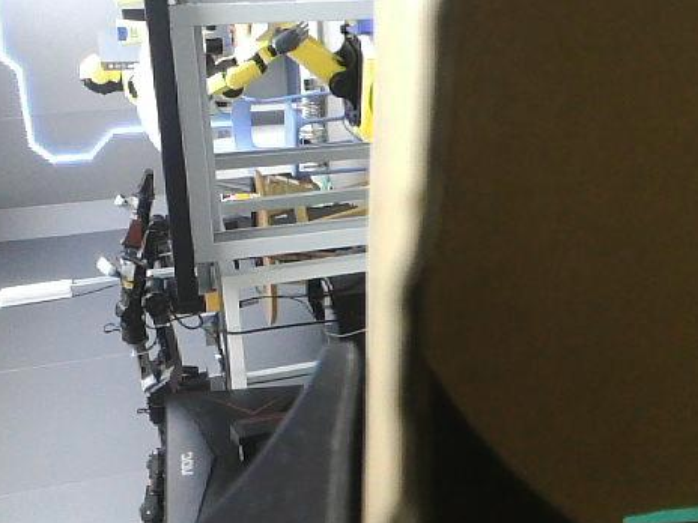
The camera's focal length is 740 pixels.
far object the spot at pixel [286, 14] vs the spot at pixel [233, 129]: The spot at pixel [233, 129]
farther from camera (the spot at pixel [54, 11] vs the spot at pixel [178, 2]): The spot at pixel [54, 11]
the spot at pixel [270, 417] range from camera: 2.0 m
